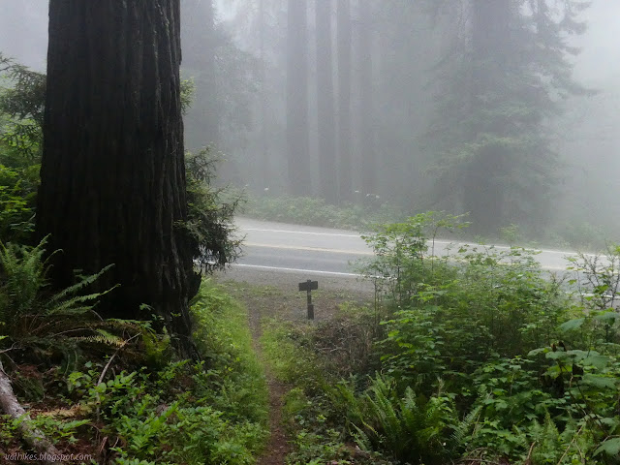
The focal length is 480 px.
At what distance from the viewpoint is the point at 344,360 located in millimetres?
7840

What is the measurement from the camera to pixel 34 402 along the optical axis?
10.6 feet

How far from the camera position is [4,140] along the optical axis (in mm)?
6758

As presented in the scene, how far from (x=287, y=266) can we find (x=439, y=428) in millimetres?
11090

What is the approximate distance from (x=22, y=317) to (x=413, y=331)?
4.43m

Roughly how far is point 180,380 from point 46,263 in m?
1.72

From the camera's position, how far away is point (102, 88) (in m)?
4.66

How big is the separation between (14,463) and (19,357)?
1.37 m

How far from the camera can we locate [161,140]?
5.00 m

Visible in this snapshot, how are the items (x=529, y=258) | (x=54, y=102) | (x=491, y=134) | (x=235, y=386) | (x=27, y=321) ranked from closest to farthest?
(x=27, y=321) < (x=54, y=102) < (x=235, y=386) < (x=529, y=258) < (x=491, y=134)

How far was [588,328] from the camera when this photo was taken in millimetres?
6539

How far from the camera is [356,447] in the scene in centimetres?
475

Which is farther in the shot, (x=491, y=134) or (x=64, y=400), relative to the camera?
(x=491, y=134)

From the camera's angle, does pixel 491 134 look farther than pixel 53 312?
Yes

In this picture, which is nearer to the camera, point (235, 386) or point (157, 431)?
point (157, 431)

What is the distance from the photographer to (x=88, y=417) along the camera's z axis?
3.25 m

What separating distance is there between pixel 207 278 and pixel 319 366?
4.77 metres

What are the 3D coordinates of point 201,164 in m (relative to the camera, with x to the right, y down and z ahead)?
(-1.58, -0.99, 7.00)

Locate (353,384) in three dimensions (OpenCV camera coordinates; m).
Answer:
(0.54, 1.92, 6.11)

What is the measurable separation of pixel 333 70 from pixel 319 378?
3786 centimetres

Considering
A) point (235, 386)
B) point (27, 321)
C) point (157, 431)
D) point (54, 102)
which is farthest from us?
point (235, 386)

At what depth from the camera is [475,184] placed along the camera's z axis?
2527cm

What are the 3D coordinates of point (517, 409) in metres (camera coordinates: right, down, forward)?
(2.11, 1.80, 4.91)
